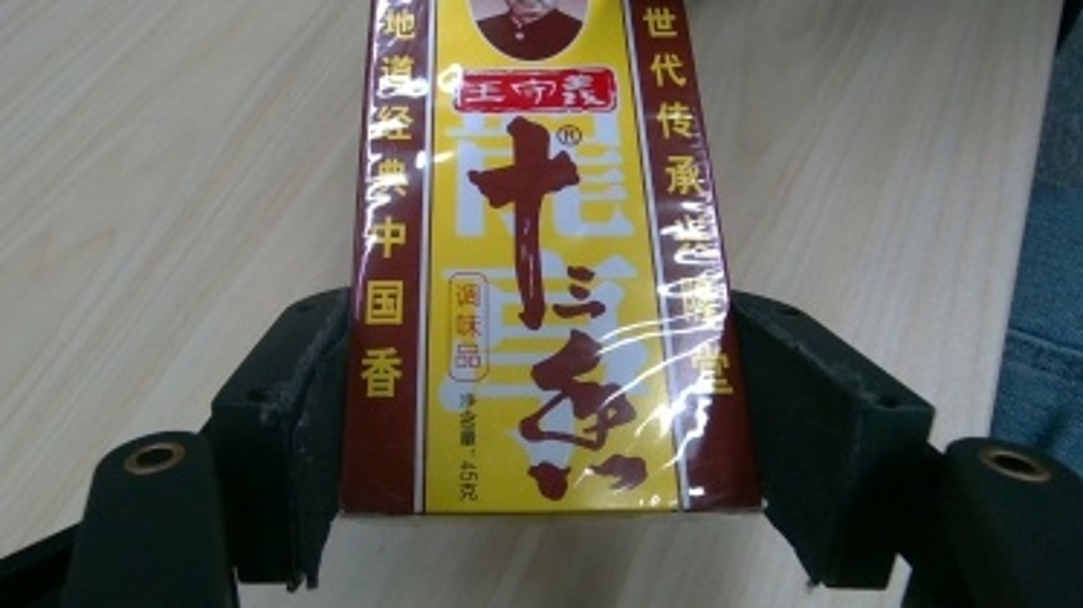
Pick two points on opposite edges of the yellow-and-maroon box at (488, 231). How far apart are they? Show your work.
Real size: about 5.1 cm
Endpoints: (357, 231), (719, 231)
Size in pixels = 719 - 357 = 362 px
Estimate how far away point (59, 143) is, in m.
0.217
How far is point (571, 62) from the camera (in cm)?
9.8
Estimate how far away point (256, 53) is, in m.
0.226
